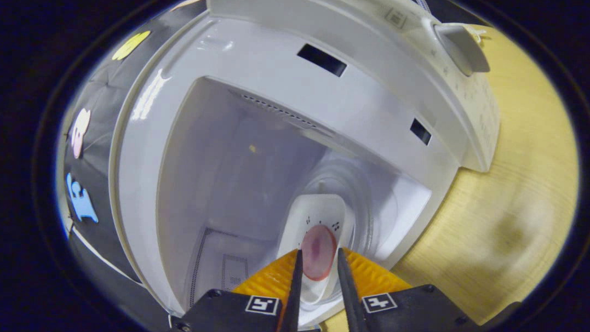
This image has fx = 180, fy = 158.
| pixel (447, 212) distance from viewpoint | 12 cm |
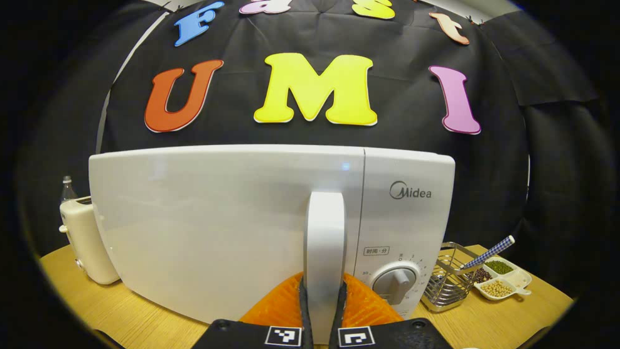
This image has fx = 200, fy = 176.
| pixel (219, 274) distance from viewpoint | 13 cm |
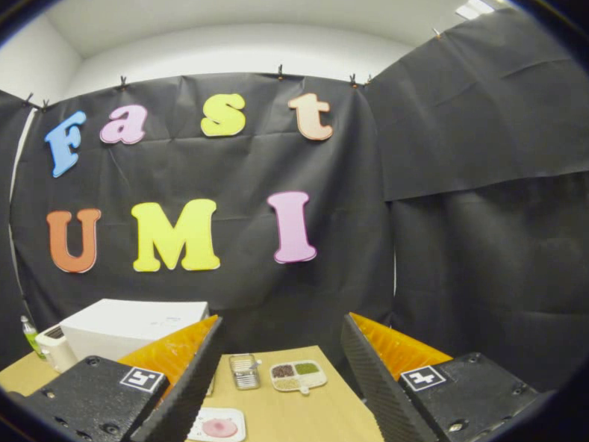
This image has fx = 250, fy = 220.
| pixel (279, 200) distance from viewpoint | 89 cm |
